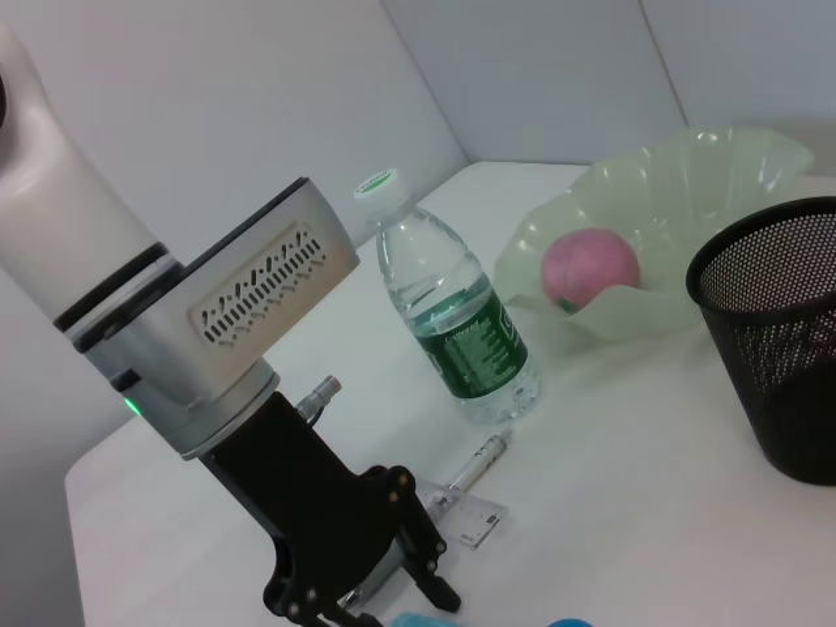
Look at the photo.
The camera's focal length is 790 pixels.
Question: open gripper how much for the bottle? Give it in mm. No need to be exact. Reply in plain English.
Answer: The estimated width of the bottle is 59 mm.

Question: What's the distance to the peach from the camera position? Give it in mm. No need to be exact. Reply in plain English.
Answer: Measured from the camera, the peach is 532 mm away.

Question: So how far away from us is the bottle in this picture? Give it in mm. No need to be exact. Reply in plain English.
Answer: The distance between the lens and the bottle is 486 mm.

Question: The peach at (592,264) from the bottle at (459,320), distance? Give it in mm. No need to be exact. Reply in plain English.
Answer: In the real scene, the peach and the bottle are separated by 109 mm, point to point.

